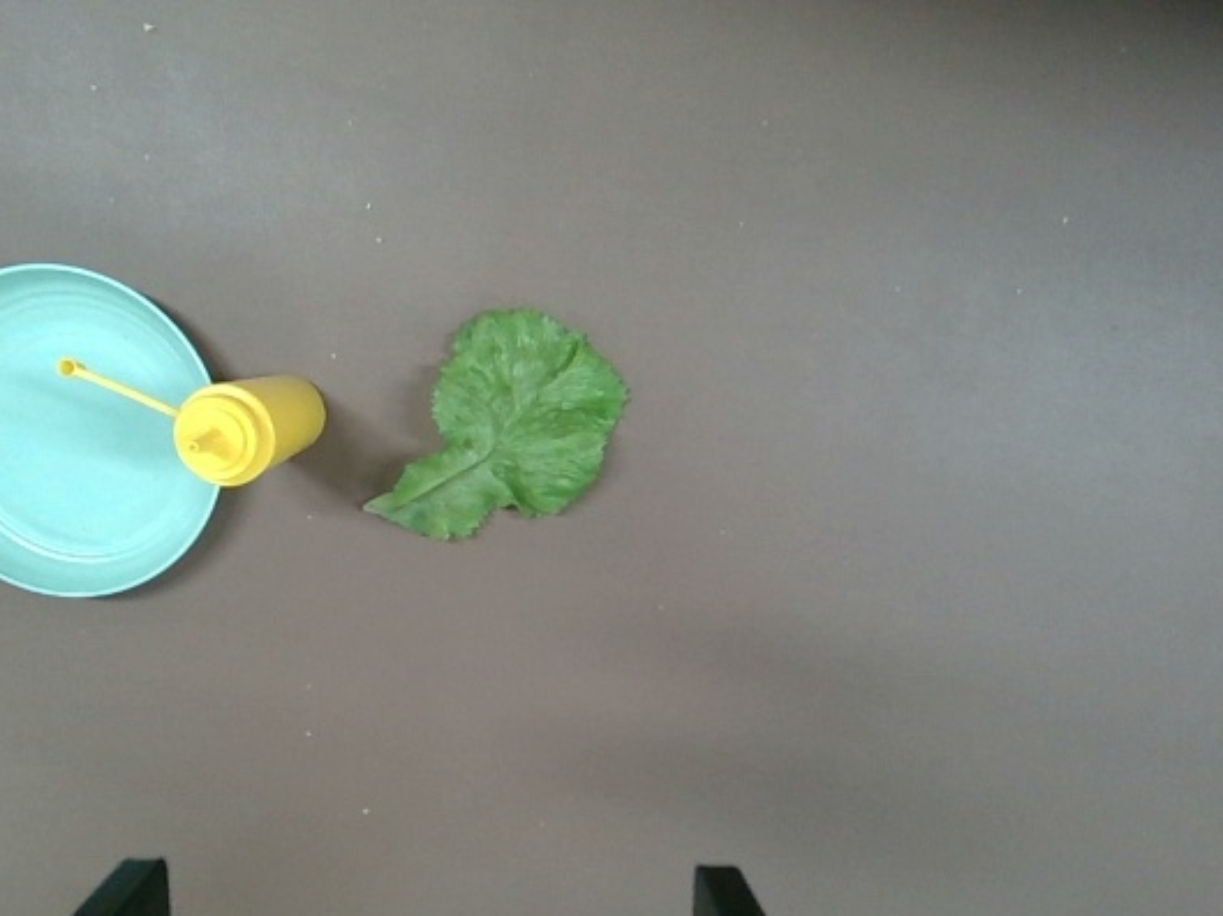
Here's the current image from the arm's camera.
Operator: 20 centimeters wide hole, the lettuce pass or not
Robot: yes
